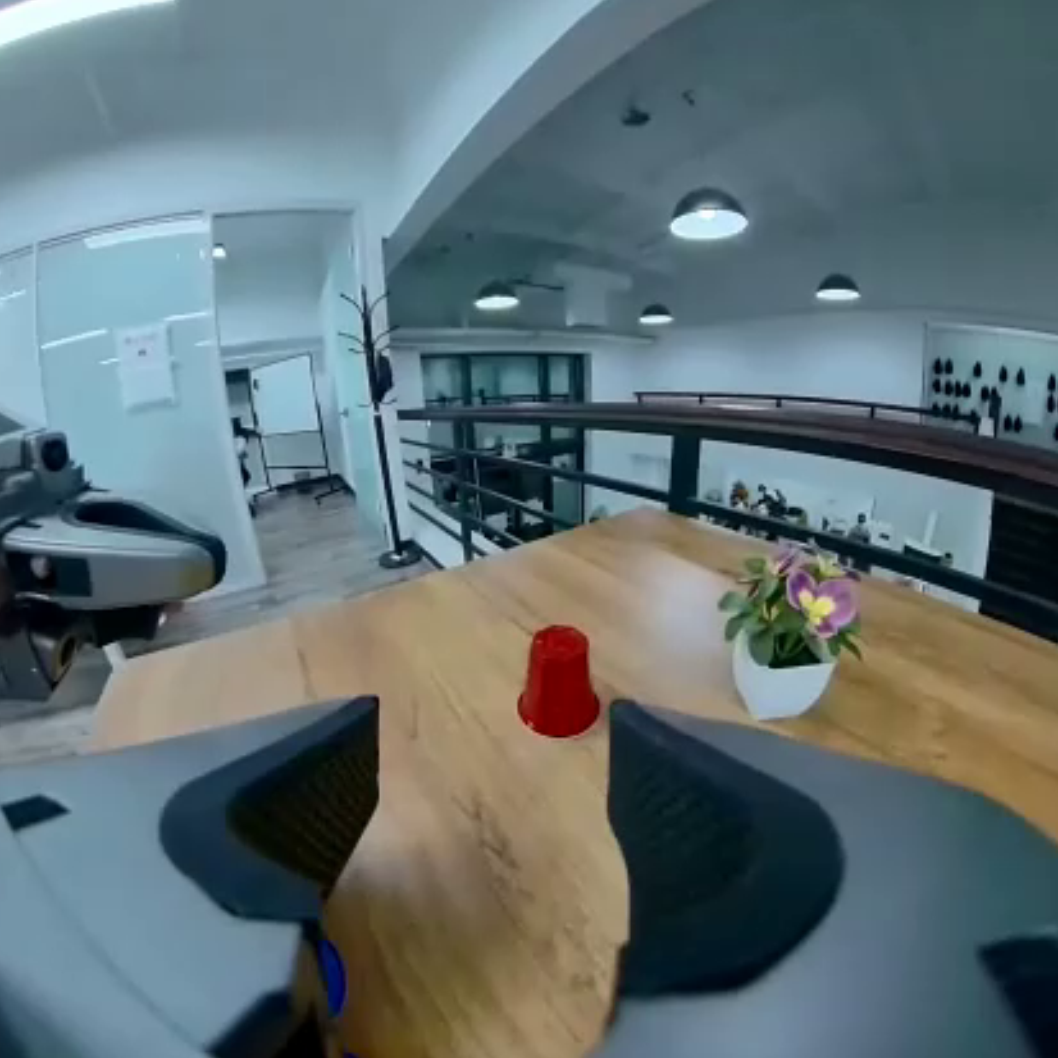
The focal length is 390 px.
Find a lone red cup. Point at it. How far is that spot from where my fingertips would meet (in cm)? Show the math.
Where the fingertips would meet: pixel (470, 702), depth ≈ 10.7 cm
Lone red cup: pixel (557, 682), depth ≈ 28.8 cm
Forward = object depth - fingertip depth = 28.8 - 10.7 = 18.1 cm
Right of the fingertips ≈ 5.6 cm
Down from the fingertips ≈ 7.5 cm
Distance = sqrt(forward^2 + right^2 + down^2) = sqrt(18.1^2 + 5.6^2 + 7.5^2) = 20.4 cm
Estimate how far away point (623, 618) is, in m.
0.453
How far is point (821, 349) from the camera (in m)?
3.871
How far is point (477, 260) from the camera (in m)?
4.531
